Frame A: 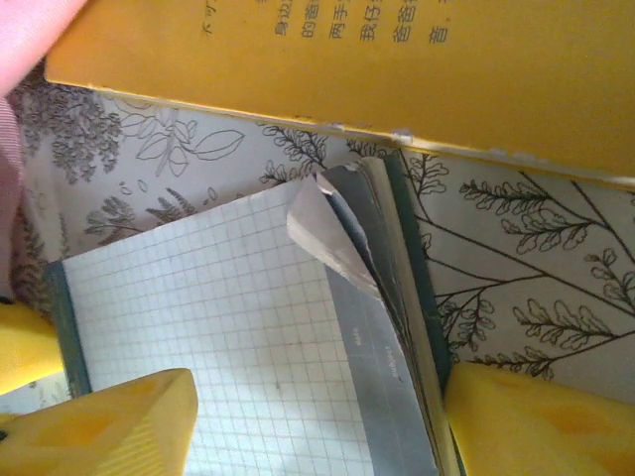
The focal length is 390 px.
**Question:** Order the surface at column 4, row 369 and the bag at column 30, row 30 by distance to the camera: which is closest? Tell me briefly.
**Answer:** That would be the bag at column 30, row 30.

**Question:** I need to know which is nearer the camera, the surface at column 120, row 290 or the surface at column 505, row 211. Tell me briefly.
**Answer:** The surface at column 505, row 211.

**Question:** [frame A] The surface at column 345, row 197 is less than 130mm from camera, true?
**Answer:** Yep.

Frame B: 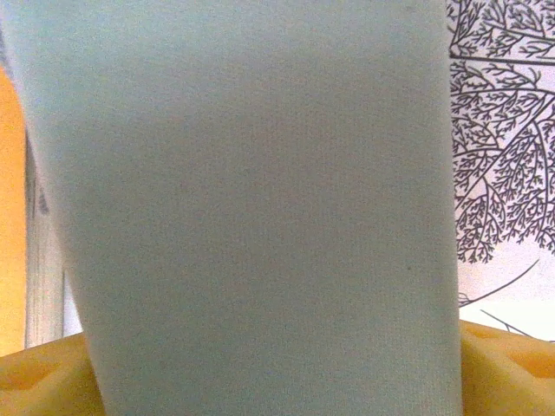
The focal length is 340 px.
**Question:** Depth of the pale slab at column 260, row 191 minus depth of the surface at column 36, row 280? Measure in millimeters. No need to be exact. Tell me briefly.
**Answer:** About -38mm.

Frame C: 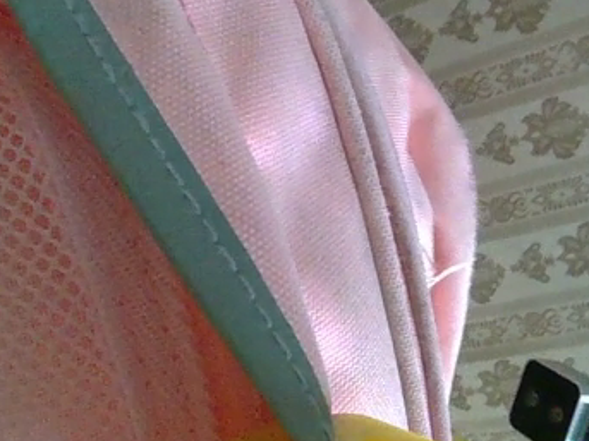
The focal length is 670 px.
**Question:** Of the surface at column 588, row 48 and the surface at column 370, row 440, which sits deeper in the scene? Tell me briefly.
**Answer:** The surface at column 588, row 48 is deeper.

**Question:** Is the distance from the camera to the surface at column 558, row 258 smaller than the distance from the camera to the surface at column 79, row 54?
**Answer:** Nope.

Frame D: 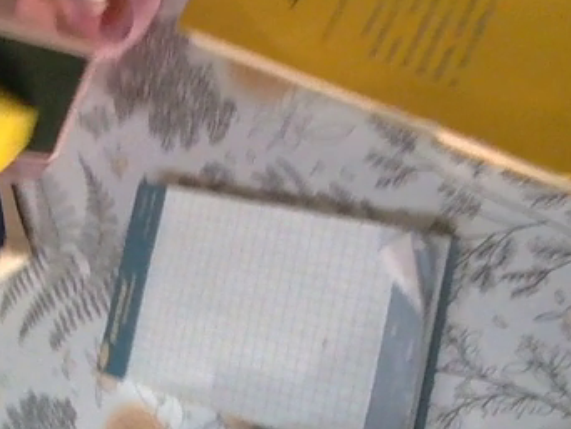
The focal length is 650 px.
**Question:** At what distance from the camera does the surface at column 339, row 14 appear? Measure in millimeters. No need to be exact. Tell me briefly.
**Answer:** Roughly 274mm from the viewpoint.

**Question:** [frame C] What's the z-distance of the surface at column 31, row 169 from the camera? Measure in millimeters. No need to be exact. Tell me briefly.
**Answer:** I'd estimate 92mm.

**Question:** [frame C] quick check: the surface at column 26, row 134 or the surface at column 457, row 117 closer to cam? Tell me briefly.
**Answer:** Looks like the surface at column 26, row 134.

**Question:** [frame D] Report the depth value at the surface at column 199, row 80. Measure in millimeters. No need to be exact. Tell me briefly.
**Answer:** The depth is 317mm.

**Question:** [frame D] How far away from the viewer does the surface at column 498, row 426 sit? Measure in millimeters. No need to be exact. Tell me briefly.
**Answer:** I'd estimate 245mm.

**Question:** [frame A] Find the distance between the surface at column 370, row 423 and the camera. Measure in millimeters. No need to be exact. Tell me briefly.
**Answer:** Looks like 89mm.

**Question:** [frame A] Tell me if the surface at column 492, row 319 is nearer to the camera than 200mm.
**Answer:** Yep.

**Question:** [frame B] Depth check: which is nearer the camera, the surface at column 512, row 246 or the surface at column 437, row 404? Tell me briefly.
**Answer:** It's the surface at column 437, row 404.

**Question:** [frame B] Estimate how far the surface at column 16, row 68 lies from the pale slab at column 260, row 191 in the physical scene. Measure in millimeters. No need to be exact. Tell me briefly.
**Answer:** They're about 41mm apart.

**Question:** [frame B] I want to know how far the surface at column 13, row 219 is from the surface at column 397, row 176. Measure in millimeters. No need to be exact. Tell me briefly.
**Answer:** Straight line: 93mm.

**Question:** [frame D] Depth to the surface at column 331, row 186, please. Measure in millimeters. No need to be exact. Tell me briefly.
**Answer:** The surface at column 331, row 186 sits about 284mm away.

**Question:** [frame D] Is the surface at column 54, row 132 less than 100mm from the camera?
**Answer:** Nope.

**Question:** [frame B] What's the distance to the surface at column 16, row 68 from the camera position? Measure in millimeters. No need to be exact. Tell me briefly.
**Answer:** Close to 50mm.

